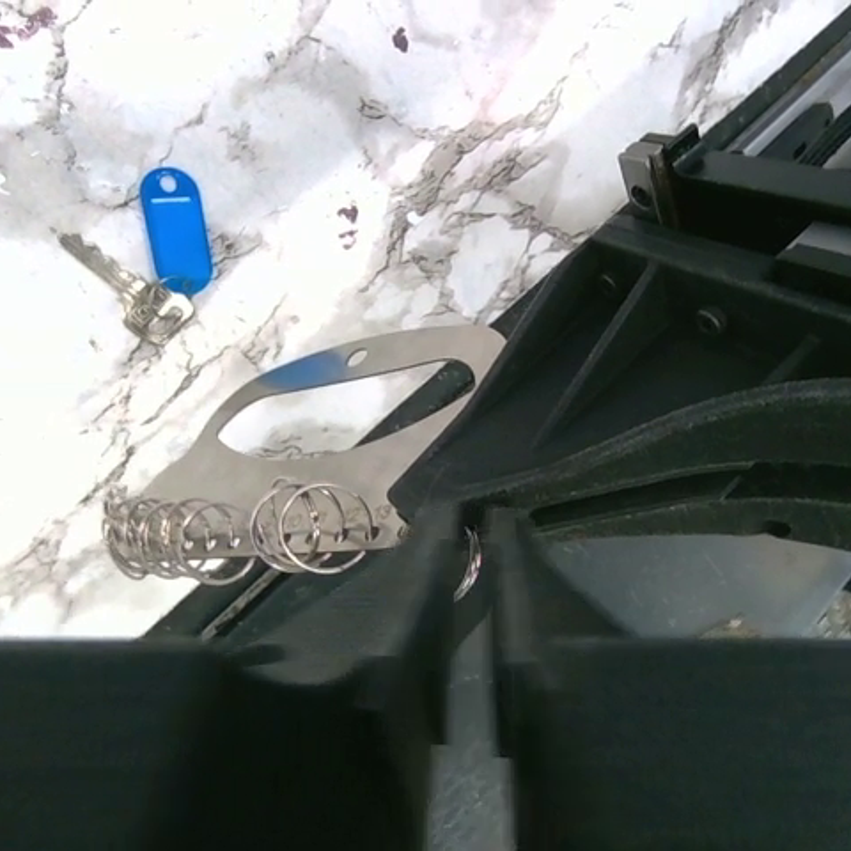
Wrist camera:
* **the blue-headed key @ (174, 229) grasp width (m):** 0.02
* **length estimate for the blue-headed key @ (174, 229) (m):** 0.05
* **the blue-headed key @ (174, 229) depth (from camera) (m):** 0.27
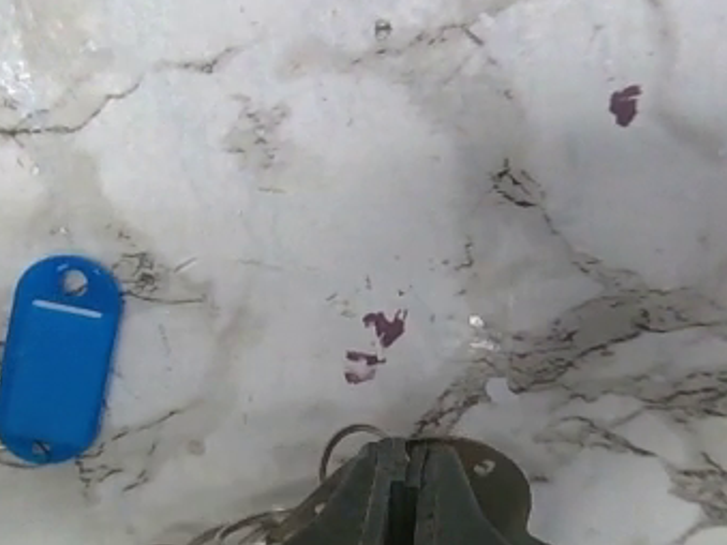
* **the blue-headed key @ (65, 314) depth (from camera) (m):** 0.19
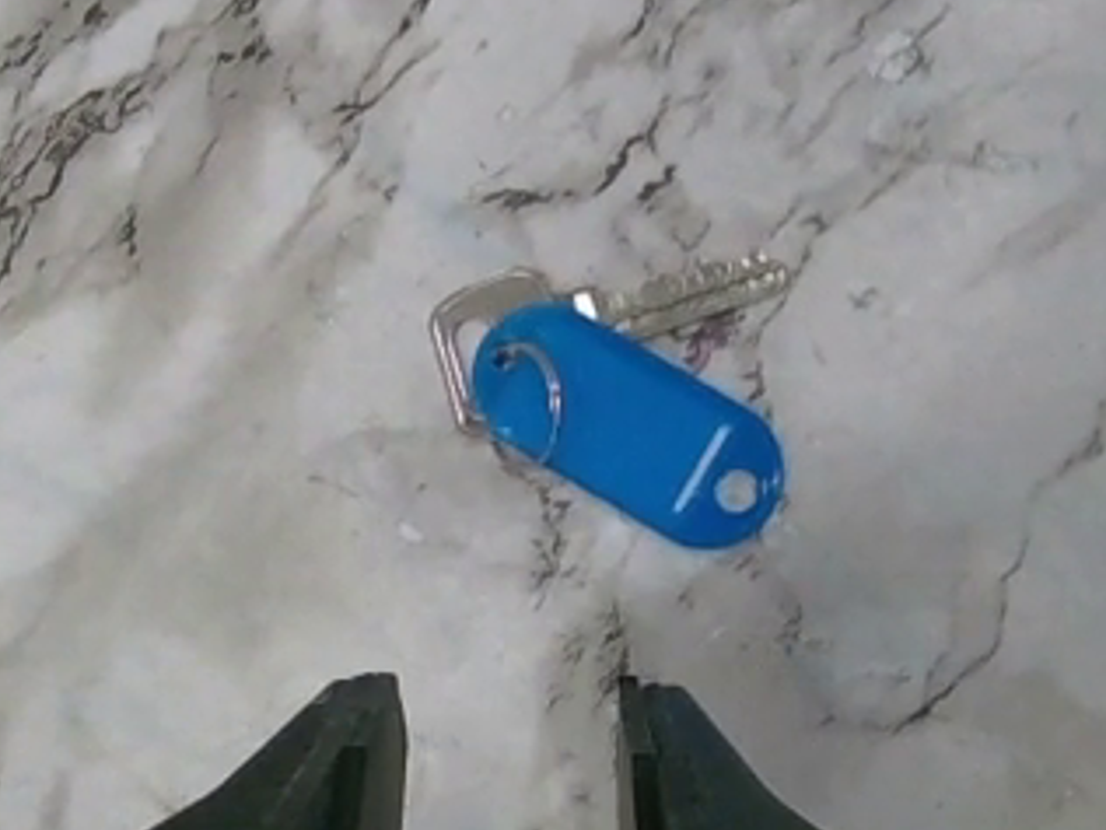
* **the blue-headed key @ (572, 393) depth (from camera) (m):** 0.20
